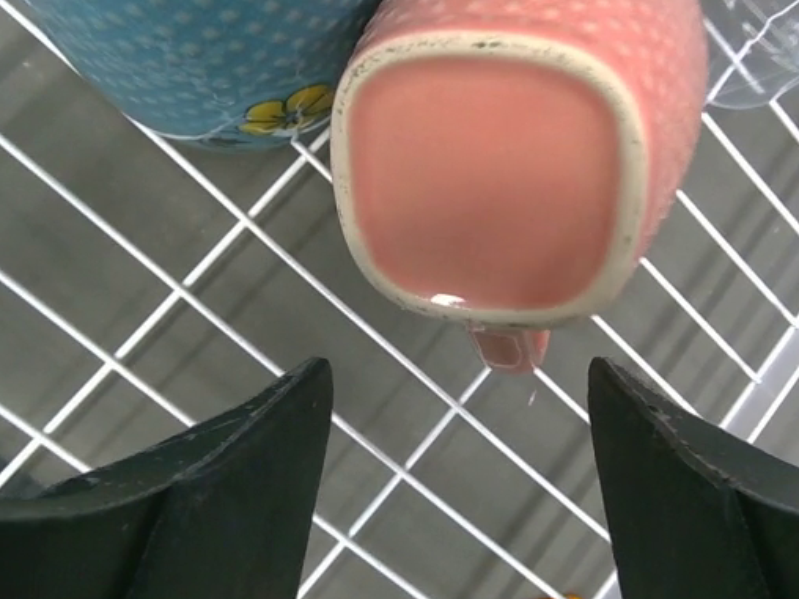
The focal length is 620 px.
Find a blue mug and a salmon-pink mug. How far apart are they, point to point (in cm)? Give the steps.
Blue mug: pixel (214, 19), depth: about 10.2 cm
Salmon-pink mug: pixel (522, 93), depth: about 8.5 cm
Difference across the image: about 5.3 cm
Depth difference = 10.2 - 8.5 = 1.7 cm
Total distance = sqrt(difference across the image^2 + depth difference^2) = sqrt(5.3^2 + 1.7^2) = 5.6 cm
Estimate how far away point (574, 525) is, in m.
0.243
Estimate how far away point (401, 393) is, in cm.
22.0
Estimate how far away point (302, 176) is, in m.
0.208
